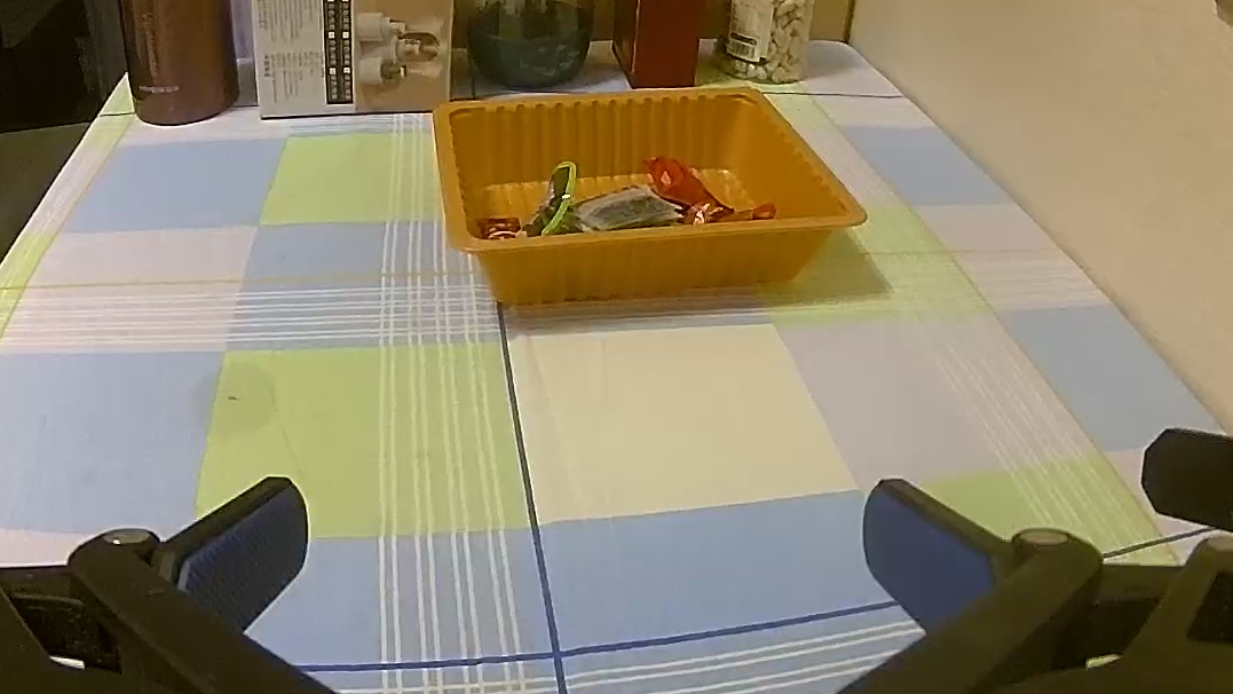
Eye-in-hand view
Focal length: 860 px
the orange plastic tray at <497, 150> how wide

~0.273 m

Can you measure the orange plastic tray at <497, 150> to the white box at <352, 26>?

~0.196 m

